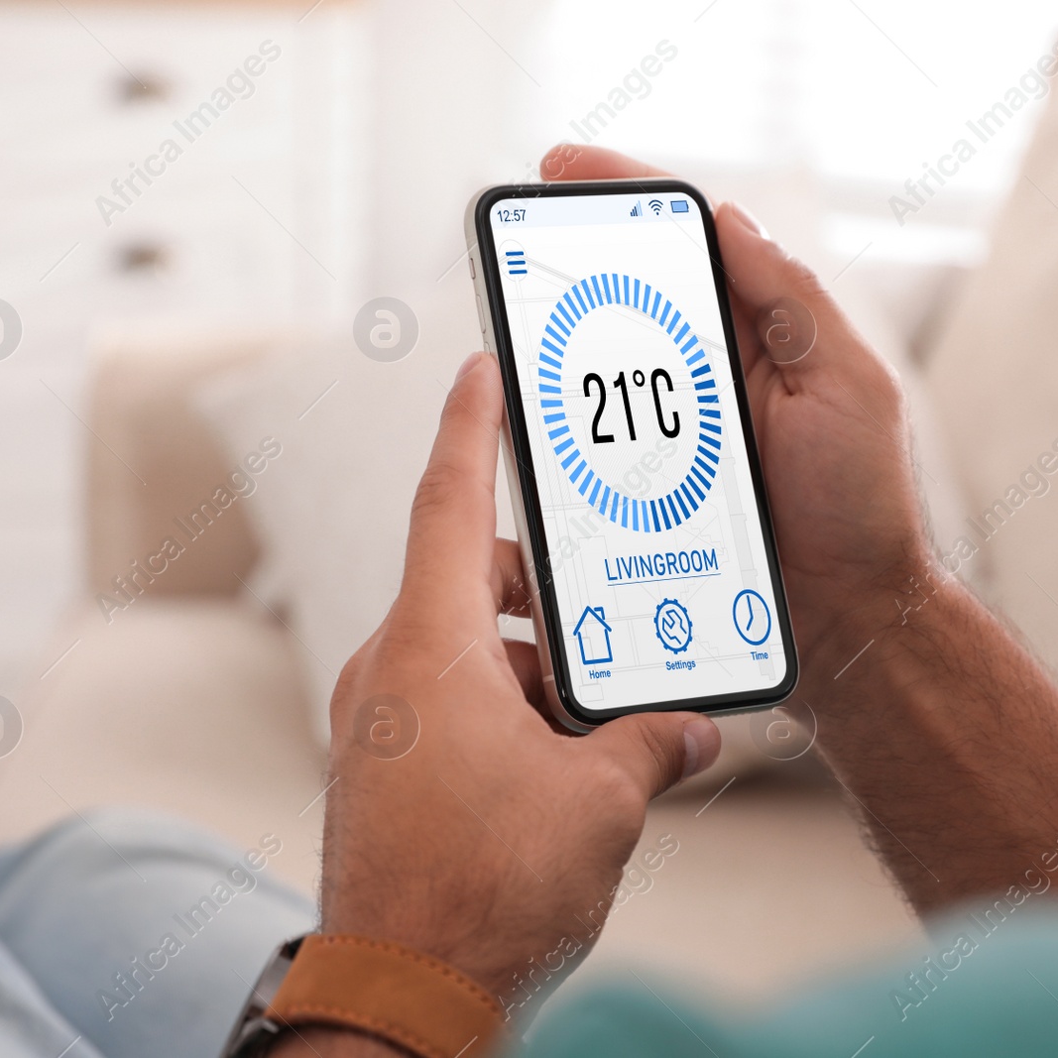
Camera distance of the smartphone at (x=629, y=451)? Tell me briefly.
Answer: 383mm.
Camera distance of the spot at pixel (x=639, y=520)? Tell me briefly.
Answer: 382mm.
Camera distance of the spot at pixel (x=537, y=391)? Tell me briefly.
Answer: 378mm.
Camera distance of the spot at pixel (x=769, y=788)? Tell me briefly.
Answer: 550mm.
